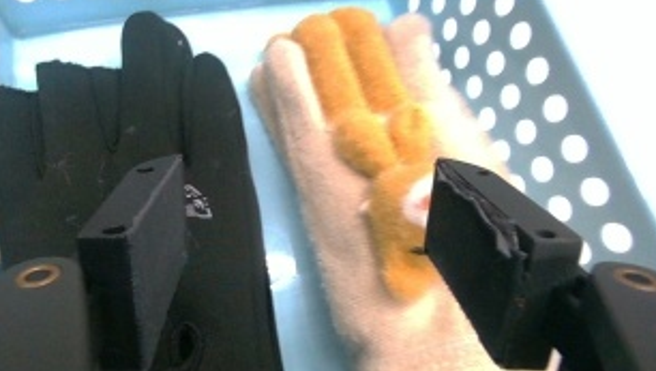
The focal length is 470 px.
Query: Which has more distance from the camera: pixel [552, 284] or the blue basket at [564, 108]?
Result: the blue basket at [564, 108]
Query: Given pixel [176, 329] and pixel [3, 58], return the one closer to the camera.
Result: pixel [176, 329]
Query: Measure how far the blue basket at [564, 108] and the black glove at [221, 230] are from each other. No need to be exact.
Result: 5 inches
Query: Nearer to camera: the black glove at [221, 230], or pixel [28, 52]?
Result: the black glove at [221, 230]
Query: What's the depth of pixel [380, 273] in this frame? No need to be exact.
Result: 6 inches
